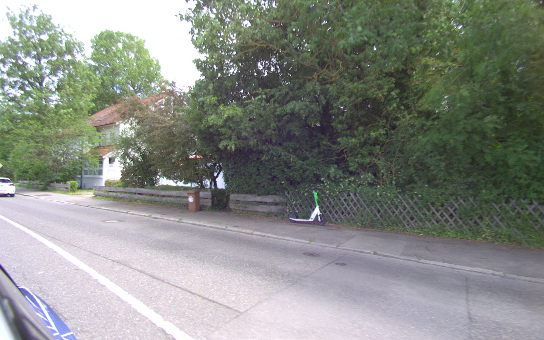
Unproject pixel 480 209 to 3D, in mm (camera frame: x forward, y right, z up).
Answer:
(6765, 5095, -936)

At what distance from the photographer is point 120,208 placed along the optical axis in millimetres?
13757

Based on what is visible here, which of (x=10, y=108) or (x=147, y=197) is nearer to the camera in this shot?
(x=147, y=197)

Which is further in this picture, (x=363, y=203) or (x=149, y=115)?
(x=149, y=115)

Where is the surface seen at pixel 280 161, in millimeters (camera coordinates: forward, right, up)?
(9606, 446, 243)

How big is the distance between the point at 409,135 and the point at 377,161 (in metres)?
1.19

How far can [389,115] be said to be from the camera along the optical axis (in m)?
9.12

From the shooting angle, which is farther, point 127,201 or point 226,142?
point 127,201

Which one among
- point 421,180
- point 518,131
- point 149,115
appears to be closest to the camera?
point 518,131

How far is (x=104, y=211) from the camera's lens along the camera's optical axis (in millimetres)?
13342

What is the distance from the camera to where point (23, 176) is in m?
39.0

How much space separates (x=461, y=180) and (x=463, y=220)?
0.97 meters

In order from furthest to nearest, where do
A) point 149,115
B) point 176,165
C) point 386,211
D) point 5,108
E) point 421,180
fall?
point 5,108
point 176,165
point 149,115
point 421,180
point 386,211

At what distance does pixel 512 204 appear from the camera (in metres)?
6.44

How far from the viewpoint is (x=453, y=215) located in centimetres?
711

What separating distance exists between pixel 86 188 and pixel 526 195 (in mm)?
37102

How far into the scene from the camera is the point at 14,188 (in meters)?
20.1

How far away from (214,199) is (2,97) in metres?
27.8

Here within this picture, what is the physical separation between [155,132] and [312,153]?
709 cm

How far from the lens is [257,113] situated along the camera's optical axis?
8767mm

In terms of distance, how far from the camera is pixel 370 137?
29.3 ft

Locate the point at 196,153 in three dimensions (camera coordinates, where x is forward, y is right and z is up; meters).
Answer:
(12.58, -3.17, 0.66)

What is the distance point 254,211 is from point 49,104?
26995 mm
